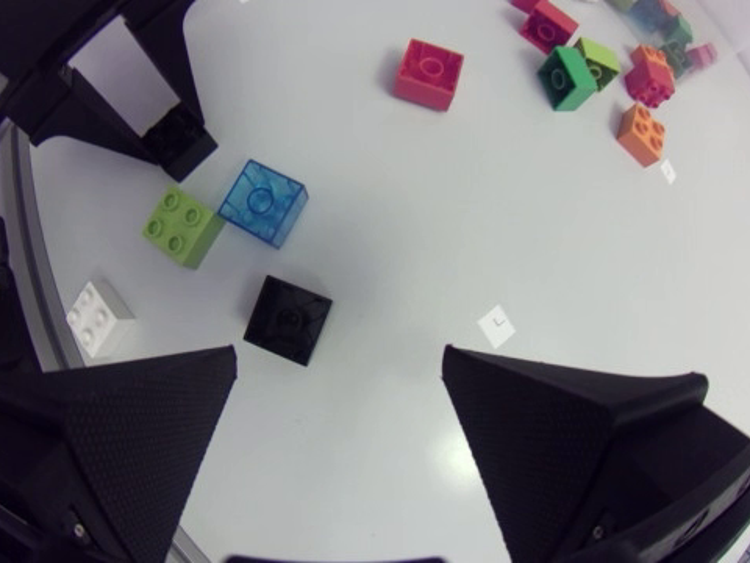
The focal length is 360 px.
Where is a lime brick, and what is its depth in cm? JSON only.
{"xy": [182, 227], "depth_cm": 16.5}
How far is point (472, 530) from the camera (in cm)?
15.7
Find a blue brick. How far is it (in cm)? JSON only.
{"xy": [266, 197], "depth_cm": 16.3}
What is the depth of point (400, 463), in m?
0.165
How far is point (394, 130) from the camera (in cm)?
18.6
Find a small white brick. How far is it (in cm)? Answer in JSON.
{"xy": [99, 318], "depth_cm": 15.8}
